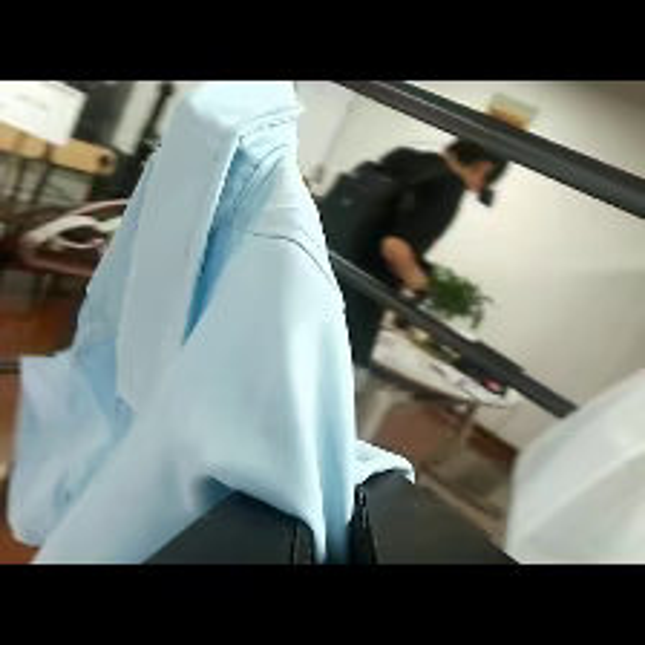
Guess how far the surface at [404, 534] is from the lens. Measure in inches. The depth is 4.4 in.
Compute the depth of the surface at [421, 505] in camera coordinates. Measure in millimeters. I'd say 123 mm.
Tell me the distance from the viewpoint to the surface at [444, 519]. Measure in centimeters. Roughly 11.7 cm.
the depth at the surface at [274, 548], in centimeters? Close to 10.8 cm.
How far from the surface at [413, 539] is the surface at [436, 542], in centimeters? The distance is about 0.4 cm.
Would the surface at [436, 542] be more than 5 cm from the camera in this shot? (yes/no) yes
